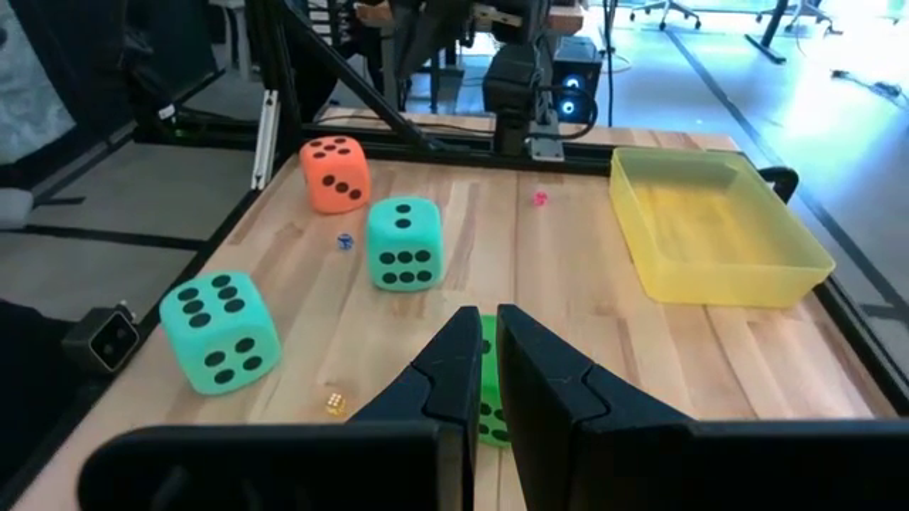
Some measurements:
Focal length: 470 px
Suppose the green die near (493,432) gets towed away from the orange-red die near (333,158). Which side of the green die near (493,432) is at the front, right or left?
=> Right
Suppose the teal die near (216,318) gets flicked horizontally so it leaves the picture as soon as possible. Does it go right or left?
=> Left
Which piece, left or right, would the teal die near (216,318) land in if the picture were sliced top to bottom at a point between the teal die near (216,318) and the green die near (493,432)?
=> Left
